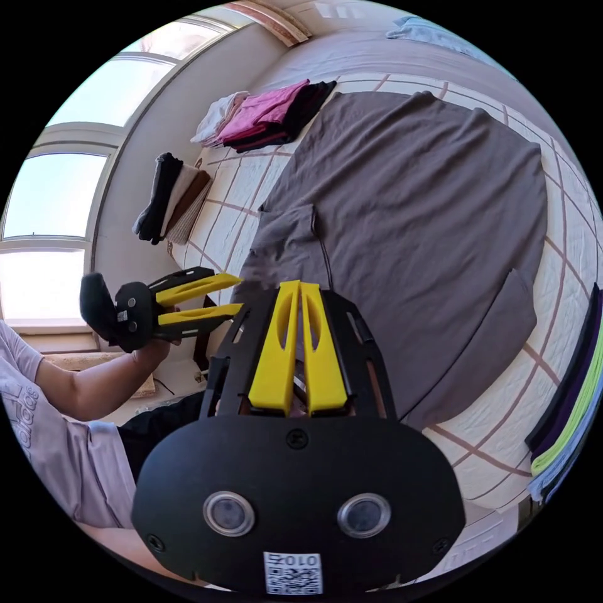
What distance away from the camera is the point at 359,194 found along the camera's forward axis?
0.895 feet

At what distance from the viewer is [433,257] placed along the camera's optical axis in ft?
0.706

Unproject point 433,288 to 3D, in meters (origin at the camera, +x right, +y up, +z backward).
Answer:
(0.197, 0.029, -0.217)

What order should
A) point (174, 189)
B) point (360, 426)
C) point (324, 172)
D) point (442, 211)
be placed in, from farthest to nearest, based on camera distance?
point (174, 189) > point (324, 172) > point (442, 211) > point (360, 426)

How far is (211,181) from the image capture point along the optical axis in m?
0.589

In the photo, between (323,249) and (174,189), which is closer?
(323,249)

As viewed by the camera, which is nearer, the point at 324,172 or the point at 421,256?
the point at 421,256

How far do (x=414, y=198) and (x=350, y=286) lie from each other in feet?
0.623

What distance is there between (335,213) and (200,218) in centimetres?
62.4

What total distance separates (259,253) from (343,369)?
1.234ft

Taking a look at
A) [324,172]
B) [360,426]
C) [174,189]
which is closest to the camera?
[360,426]

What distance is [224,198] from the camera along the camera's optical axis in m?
0.524

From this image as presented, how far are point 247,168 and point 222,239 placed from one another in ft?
0.854

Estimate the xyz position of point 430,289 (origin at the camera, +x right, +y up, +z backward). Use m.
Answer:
(0.192, 0.027, -0.220)

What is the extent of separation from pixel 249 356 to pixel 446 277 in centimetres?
28.0

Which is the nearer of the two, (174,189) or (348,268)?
(348,268)

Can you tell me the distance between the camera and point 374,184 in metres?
0.256

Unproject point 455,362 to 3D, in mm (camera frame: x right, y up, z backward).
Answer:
(229, -80, -194)

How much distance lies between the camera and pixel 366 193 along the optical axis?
266mm

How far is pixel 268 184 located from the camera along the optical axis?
1.319ft

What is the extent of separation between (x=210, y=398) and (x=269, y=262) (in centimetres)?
35.2

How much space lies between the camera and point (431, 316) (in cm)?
21.9

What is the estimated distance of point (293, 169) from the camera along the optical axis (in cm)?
34.9
